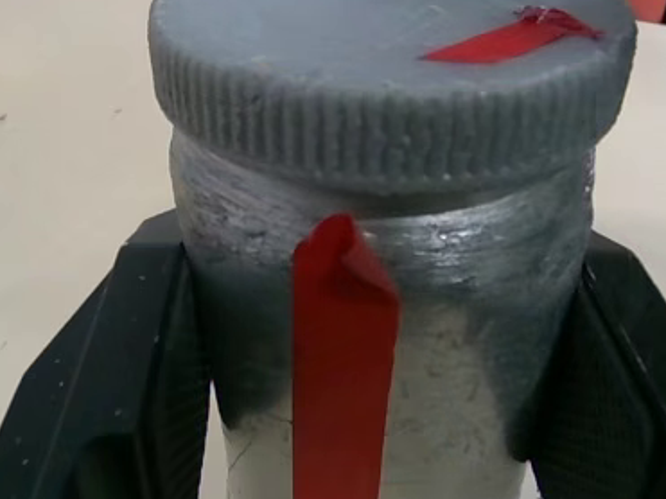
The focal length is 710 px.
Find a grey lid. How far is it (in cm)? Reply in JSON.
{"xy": [291, 42], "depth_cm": 6.3}
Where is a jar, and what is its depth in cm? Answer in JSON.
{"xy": [306, 105], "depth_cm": 5.7}
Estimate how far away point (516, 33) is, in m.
0.065
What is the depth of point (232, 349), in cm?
7.5
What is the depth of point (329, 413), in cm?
6.7
